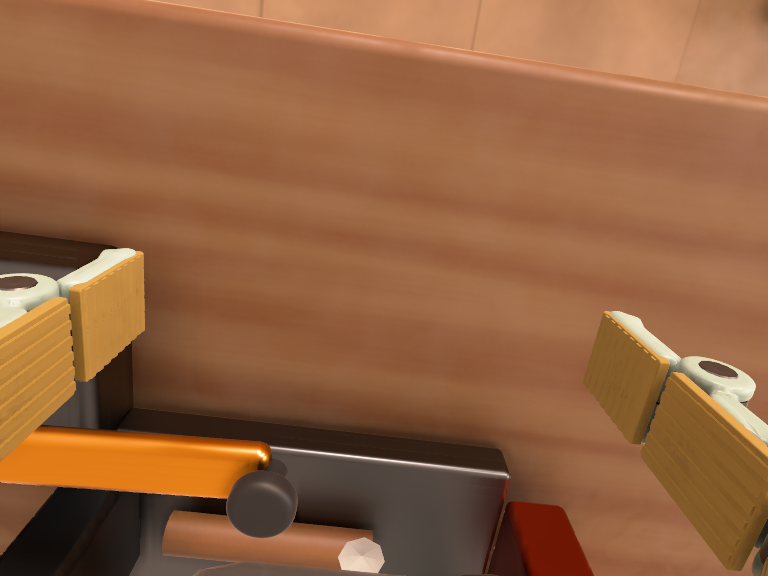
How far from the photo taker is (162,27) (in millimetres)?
270

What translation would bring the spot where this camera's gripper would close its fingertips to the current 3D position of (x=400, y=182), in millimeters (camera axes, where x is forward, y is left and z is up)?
(93, -13, 73)

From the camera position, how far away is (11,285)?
0.147 m

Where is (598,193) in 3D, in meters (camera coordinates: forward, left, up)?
(0.301, -0.124, 0.055)

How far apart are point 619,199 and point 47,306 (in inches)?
11.23

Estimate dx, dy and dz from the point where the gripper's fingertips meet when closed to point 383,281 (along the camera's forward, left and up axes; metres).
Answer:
(0.114, -0.004, 0.016)

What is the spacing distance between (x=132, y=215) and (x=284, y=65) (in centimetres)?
12.4

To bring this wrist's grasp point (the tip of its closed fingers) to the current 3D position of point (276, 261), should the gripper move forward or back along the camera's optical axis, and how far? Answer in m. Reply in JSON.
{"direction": "forward", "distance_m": 0.109}

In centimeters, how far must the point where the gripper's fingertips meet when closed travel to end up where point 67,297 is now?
10.4

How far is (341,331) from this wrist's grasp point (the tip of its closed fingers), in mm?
128

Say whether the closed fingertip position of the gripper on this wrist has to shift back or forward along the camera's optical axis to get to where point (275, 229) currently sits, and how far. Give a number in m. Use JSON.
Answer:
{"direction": "forward", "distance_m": 0.102}

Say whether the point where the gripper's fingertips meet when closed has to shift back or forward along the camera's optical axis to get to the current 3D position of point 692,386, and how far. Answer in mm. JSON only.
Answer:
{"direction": "back", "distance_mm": 54}

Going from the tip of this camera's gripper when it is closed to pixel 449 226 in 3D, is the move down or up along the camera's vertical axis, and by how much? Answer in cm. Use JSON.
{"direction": "up", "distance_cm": 4.8}

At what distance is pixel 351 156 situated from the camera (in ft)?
0.961

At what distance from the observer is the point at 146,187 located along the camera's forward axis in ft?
0.977

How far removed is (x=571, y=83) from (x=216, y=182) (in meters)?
0.204

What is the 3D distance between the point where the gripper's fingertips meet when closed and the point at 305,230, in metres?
0.120

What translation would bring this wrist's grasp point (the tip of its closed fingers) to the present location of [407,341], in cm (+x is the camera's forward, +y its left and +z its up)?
(12.8, -1.9, -2.2)

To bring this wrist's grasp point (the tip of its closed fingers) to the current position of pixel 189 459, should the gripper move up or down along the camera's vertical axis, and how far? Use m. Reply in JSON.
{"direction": "down", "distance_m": 0.060}

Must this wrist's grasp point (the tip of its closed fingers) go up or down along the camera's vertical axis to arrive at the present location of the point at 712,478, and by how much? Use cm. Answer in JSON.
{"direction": "down", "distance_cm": 3.8}
